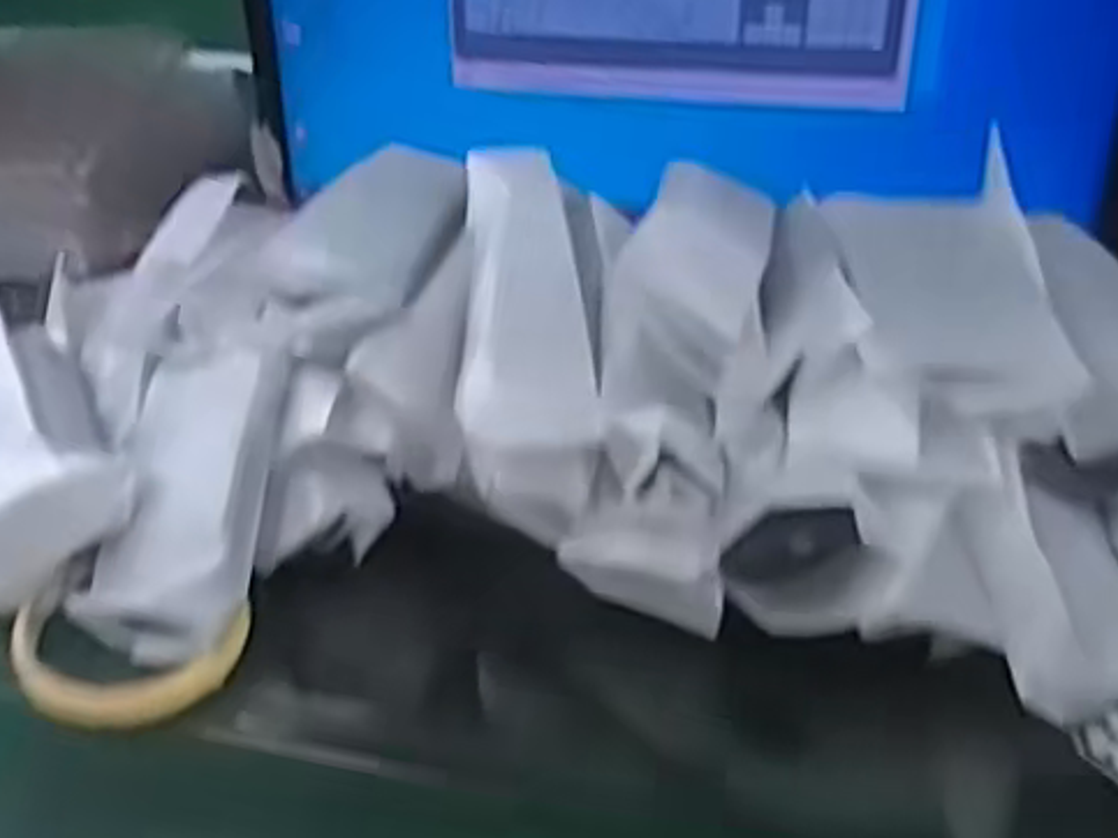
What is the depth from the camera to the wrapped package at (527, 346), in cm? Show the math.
Edges: (527, 150), (527, 535)
Actual size across the view: about 14.8 cm
Size in the image = 535 - 150 = 385 px
Focal length: about 1340 px
Distance from the camera = focal length * actual size / size in the image = 1340 * 14.8 / 385 = 51.5 cm
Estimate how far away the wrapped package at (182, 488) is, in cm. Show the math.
Edges: (253, 348), (134, 662)
Actual size across the view: about 13.1 cm
Size in the image = sqrt((253 - 134)^2 + (662 - 348)^2) = 336 px
Distance from the camera = focal length * actual size / size in the image = 1340 * 13.1 / 336 = 52.2 cm
